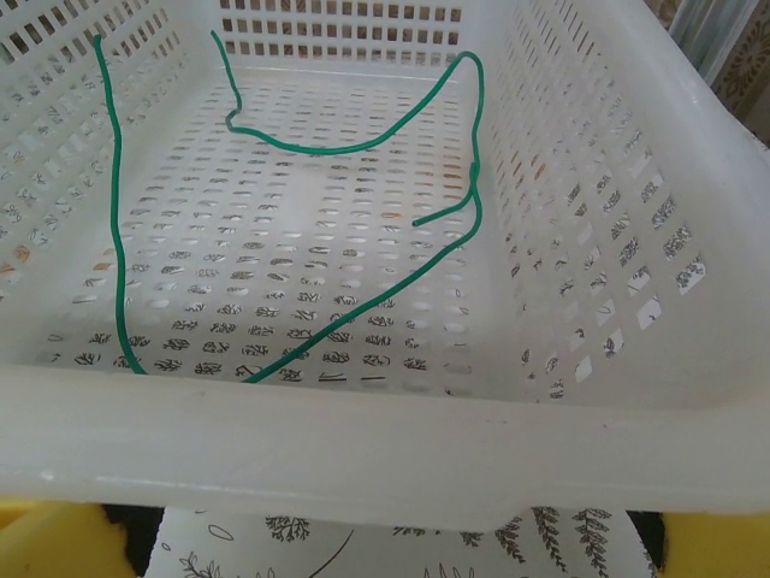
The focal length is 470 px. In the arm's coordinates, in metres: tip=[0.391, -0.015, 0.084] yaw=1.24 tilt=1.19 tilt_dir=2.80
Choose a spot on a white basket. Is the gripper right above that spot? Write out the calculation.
White basket: pixel (361, 446)
Where the gripper would land: (394, 467)
Gap right in the image ≈ -0.005 m
Gap up in the image ≈ -0.009 m, after correcting for the viewing angle (in raw pixels, the point is above the landing spot)
Image right, in the arm's axes = (cos(yaw), sin(yaw)) = (cos(1.24), sin(1.24)) = (0.325, 0.946)
Image up, in the arm's axes = (-sin(yaw), cos(yaw)) = (-0.946, 0.325)
Move = gap right · image right + gap up · image up = -0.005 · (0.325, 0.946) + (-0.009) · (-0.946, 0.325) = (0.007, -0.008) m
Target = tip + move = (0.391, -0.015) + (0.007, -0.008) = (0.398, -0.023) m
Distance to move = √(0.007² + (-0.008)²) = 0.011 m
Lined up (within 0.02 m)? 0.011 < 0.02, so yes
